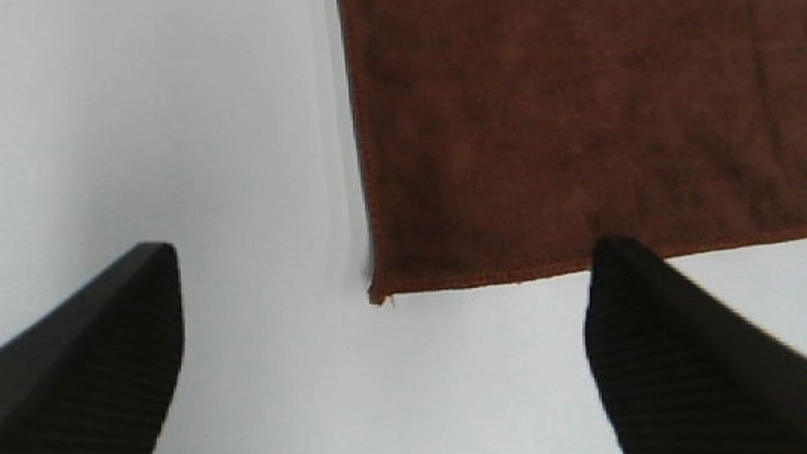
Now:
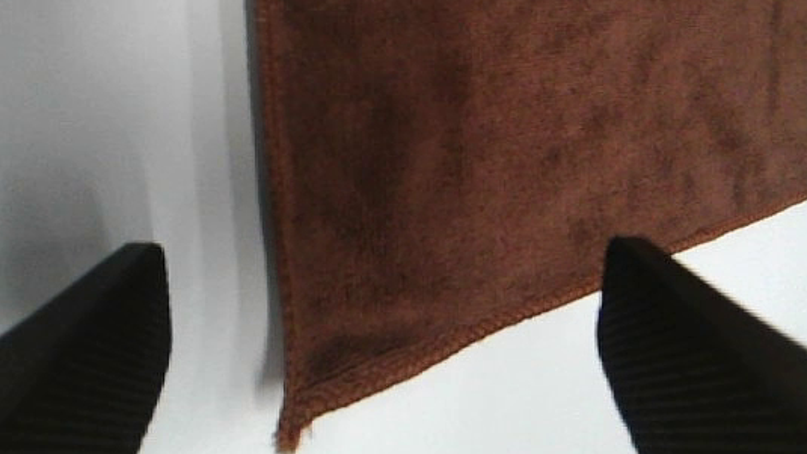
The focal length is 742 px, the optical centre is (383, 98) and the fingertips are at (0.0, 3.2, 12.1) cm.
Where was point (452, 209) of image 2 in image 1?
[485, 189]
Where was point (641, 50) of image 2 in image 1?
[627, 99]
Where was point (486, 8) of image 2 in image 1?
[494, 69]
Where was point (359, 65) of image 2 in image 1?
[412, 98]
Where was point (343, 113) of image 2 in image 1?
[404, 124]
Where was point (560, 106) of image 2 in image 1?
[562, 131]
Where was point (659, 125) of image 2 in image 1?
[657, 152]
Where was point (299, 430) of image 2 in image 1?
[385, 293]
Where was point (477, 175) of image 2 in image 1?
[500, 169]
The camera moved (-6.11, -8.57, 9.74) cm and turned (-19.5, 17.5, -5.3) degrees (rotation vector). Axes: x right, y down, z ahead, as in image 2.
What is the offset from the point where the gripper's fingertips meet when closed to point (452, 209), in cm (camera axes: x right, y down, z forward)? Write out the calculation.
In image 1: (485, 189)
Lens distortion: small
Corrected for the turn = (485, 189) rotated by (19.5, -17.5, 5.3) degrees = (257, -70)
Shift in y = -70 - 209 = -279 px
Pixels from centre = -70 - 98 = -168 px
Depth = (focal length * move down - pixels from centre * move ahead) / shift = (742 * (-8.57) - (-168) * 9.74) / (-279) = (-6358.94 - (-1636.32)) / (-279) = -4722.62 / (-279) = 16.9 cm
Right of the camera = (x - centre x) * depth / focal length = (452 - 383) * 16.9 / 742 = 1.6 cm
Down from the camera = (y - centre y) * depth / focal length = (209 - 98) * 16.9 / 742 = 2.5 cm
From the fingertips = (right, down, depth) - fingertips = (1.6, 2.5, 16.9) - (0.0, 3.2, 12.1) = (1.6, -0.7, 4.8) cm
Between the fingers? no
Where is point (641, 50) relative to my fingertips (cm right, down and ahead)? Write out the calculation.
In image 1: (627, 99)
Lens distortion: small
Corrected for the turn = (627, 99) rotated by (19.5, -17.5, 5.3) degrees = (408, -146)
Shift in x = 408 - 641 = -233 px
Pixels from centre = 408 - 383 = 25 px
Depth = (focal length * move right - pixels from centre * move ahead) / shift = (742 * (-6.11) - 25 * 9.74) / (-233) = (-4533.62 - 243.5) / (-233) = -4777.12 / (-233) = 20.5 cm
Right of the camera = (x - centre x) * depth / focal length = (641 - 383) * 20.5 / 742 = 7.1 cm
Down from the camera = (y - centre y) * depth / focal length = (50 - 98) * 20.5 / 742 = -1.3 cm
From the fingertips = (right, down, depth) - fingertips = (7.1, -1.3, 20.5) - (0.0, 3.2, 12.1) = (7.1, -4.5, 8.4) cm
Between the fingers? no
